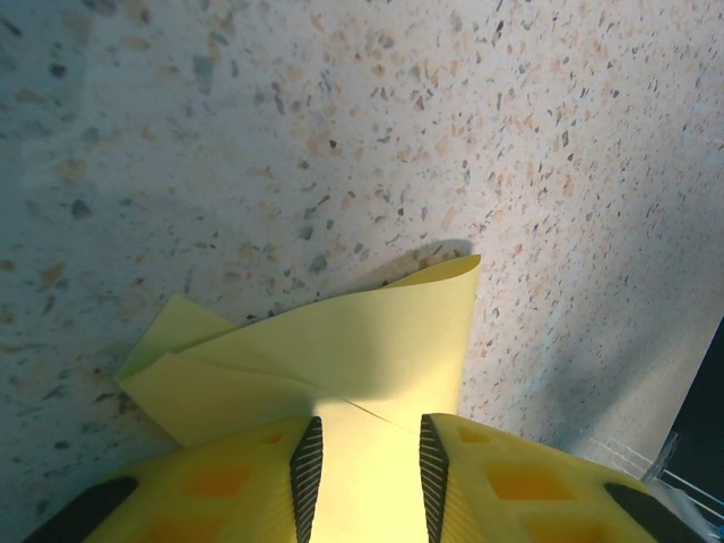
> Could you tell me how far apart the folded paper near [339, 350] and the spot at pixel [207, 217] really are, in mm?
38 mm.
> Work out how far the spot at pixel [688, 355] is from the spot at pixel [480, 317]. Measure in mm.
411 mm.
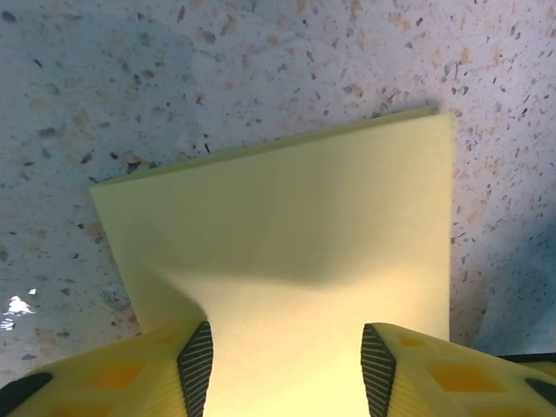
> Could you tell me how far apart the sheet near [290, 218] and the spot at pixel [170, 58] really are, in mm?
48 mm.
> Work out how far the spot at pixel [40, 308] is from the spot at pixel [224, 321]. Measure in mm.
44 mm.
